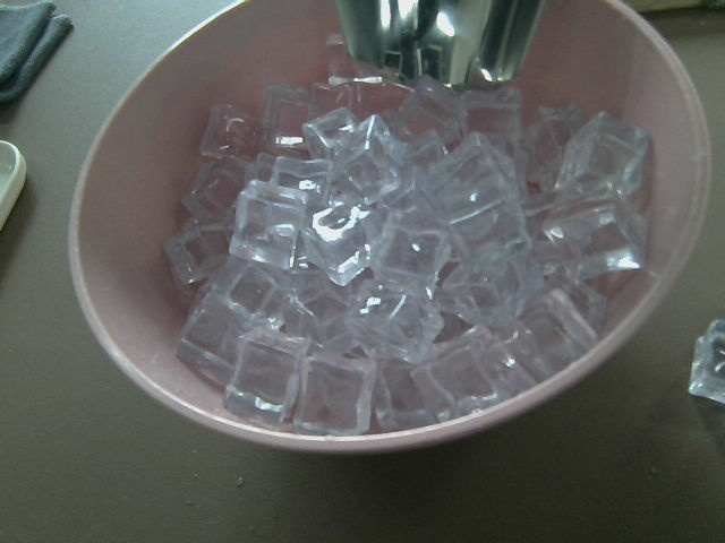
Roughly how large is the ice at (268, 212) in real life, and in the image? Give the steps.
Actual span ~ 2.9 cm
Endpoints: (257, 260), (276, 185)
Span in the image = sqrt((276 - 257)**2 + (260 - 185)**2) = 77 px
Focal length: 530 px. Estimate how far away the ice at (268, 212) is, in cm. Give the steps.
Distance from the camera = focal length * actual span / span in the image = 530 * 2.9 / 77 = 20.0 cm
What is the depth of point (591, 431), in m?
0.20
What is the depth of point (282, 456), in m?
0.22
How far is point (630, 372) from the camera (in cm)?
21.3
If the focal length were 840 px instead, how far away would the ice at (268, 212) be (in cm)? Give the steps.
Distance from the camera = focal length * actual span / span in the image = 840 * 2.9 / 77 = 31.6 cm
